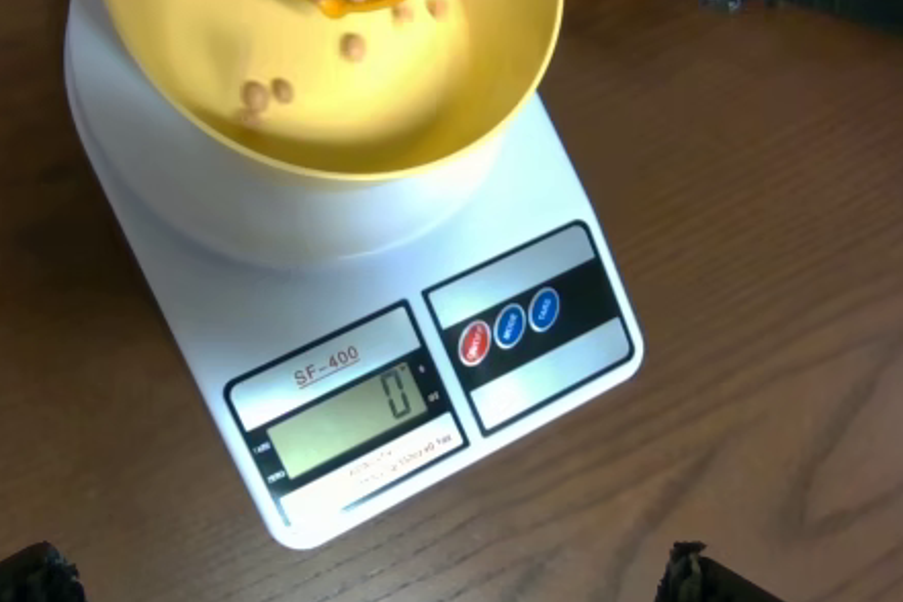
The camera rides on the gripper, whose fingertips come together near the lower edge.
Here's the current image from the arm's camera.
Question: What's the camera depth reading for the display?
[a] 0.69m
[b] 0.22m
[c] 1.20m
[d] 0.39m
Answer: b

Question: Quick check: fingertips to the white scale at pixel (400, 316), along the approach axis, how far?
[a] 0.14m
[b] 0.08m
[c] 0.04m
Answer: a

